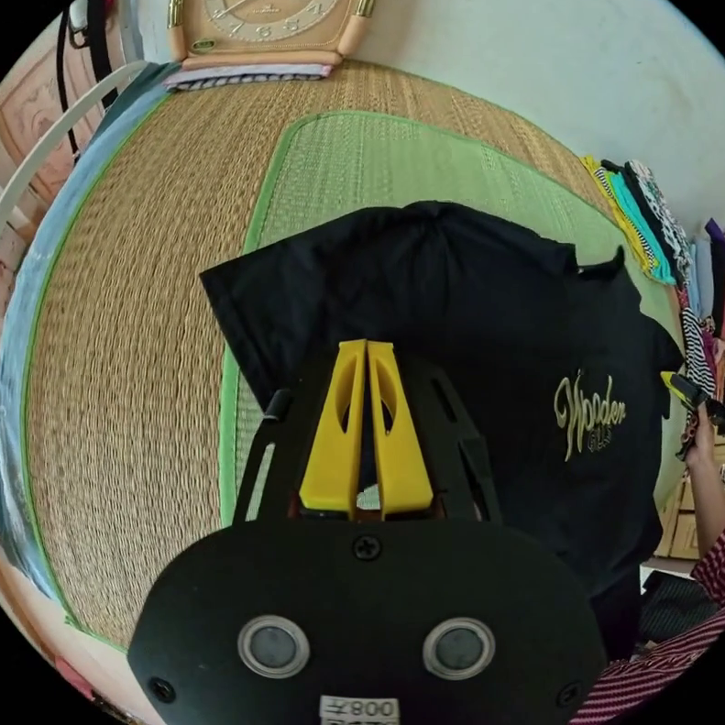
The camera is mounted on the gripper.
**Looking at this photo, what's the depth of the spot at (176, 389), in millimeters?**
201 millimeters.

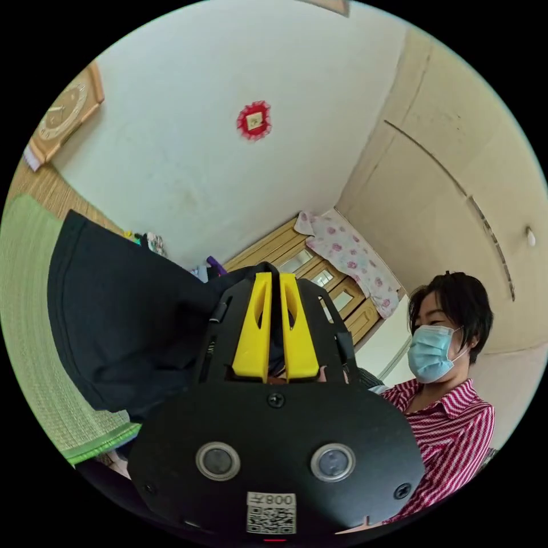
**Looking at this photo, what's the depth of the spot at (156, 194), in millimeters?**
936 millimeters.

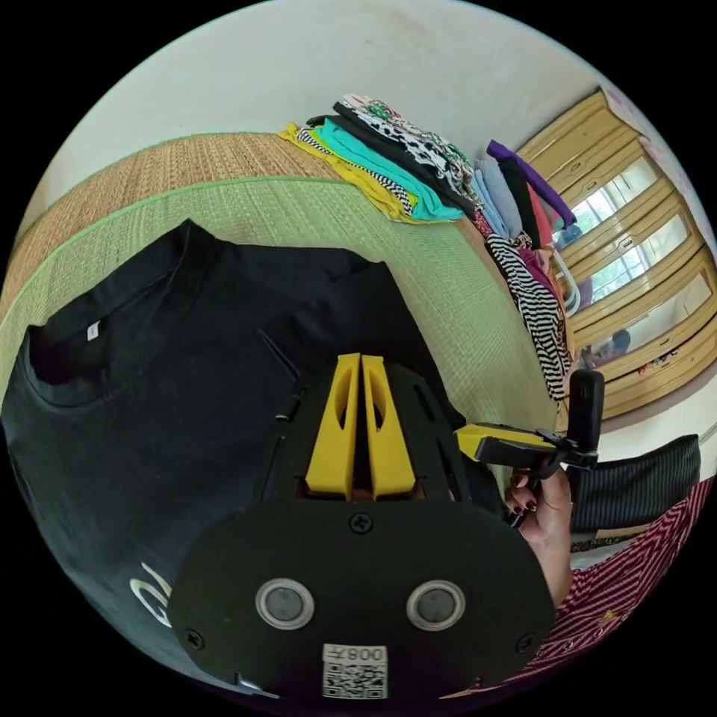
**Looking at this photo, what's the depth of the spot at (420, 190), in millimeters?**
281 millimeters.

